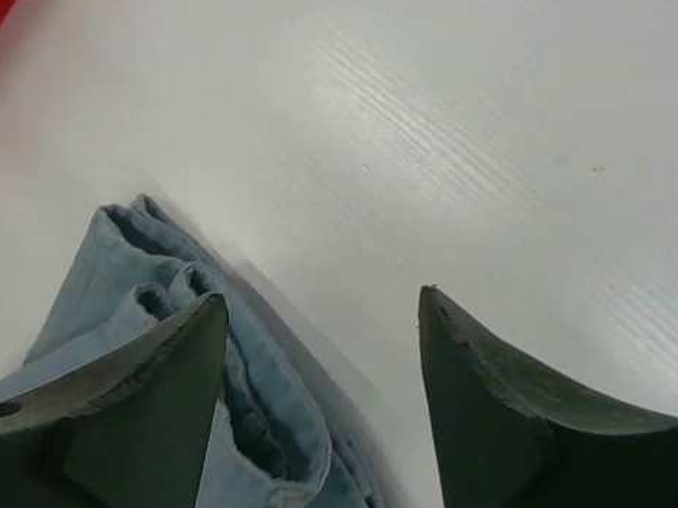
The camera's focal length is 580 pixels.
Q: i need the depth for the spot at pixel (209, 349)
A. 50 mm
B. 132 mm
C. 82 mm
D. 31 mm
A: B. 132 mm
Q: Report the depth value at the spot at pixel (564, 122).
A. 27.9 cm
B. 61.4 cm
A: A. 27.9 cm
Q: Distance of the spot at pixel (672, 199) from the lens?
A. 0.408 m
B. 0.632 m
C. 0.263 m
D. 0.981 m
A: C. 0.263 m
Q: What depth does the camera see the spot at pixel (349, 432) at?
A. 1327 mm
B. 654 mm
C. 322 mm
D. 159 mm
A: C. 322 mm
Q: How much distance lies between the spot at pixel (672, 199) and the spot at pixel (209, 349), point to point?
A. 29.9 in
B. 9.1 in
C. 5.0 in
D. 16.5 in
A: B. 9.1 in
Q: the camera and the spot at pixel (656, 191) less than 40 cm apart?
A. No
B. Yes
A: B. Yes
